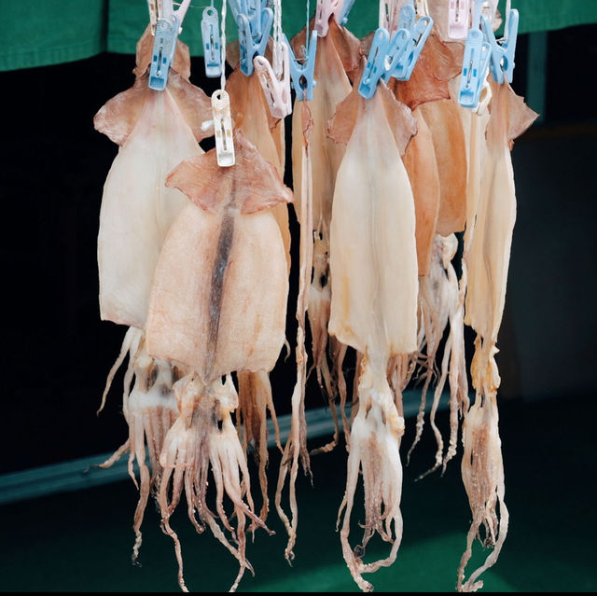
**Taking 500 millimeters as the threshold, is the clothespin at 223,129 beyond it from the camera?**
Yes

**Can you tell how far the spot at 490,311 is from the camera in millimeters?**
1086

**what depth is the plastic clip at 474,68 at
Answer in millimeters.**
975

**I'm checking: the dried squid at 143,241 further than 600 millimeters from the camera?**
Yes

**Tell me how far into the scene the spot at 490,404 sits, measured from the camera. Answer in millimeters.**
1096

